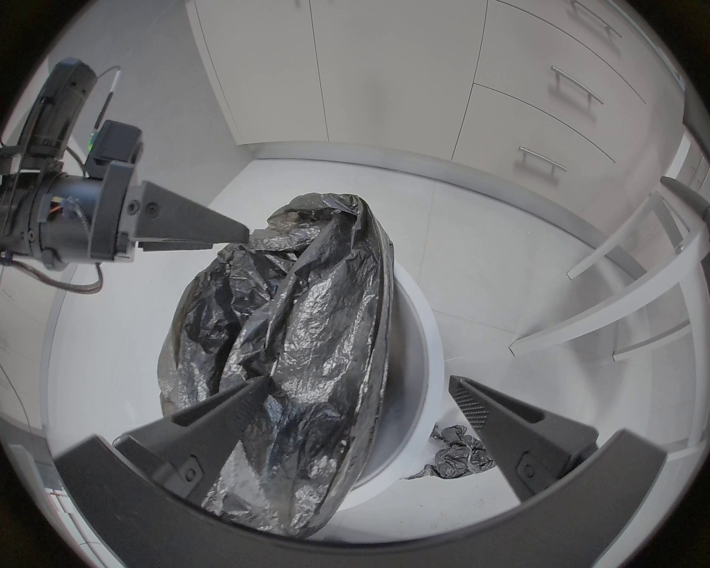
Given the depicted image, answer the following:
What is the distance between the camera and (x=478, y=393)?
68 millimetres

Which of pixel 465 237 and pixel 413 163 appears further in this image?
pixel 413 163

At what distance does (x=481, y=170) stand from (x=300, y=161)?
2.127 feet

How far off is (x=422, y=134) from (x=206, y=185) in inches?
29.33

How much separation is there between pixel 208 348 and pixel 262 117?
73.2 centimetres

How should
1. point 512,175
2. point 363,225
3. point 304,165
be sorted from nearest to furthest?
point 363,225
point 512,175
point 304,165

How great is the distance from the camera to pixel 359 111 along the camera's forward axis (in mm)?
411

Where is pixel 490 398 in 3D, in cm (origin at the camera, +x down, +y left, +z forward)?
(4.7, -5.6, 6.1)

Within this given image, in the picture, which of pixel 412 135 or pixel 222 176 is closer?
pixel 412 135

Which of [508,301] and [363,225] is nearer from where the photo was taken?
[363,225]

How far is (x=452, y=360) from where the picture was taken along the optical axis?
0.340 meters

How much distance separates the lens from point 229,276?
0.502 feet

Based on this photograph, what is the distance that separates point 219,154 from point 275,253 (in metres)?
0.757

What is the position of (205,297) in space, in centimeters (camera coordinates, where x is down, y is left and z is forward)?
(1.2, 13.6, 14.6)

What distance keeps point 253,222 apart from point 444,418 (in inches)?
27.25

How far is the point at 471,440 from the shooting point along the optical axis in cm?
21.9

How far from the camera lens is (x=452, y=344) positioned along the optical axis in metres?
0.354

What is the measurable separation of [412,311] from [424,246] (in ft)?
1.218

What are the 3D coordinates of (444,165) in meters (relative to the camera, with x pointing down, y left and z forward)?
(-0.382, -0.288, 0.523)

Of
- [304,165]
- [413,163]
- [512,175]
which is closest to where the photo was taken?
[512,175]

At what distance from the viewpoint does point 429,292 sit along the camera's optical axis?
1.329ft

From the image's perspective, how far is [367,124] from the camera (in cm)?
44.0

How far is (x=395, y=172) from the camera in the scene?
60.4cm
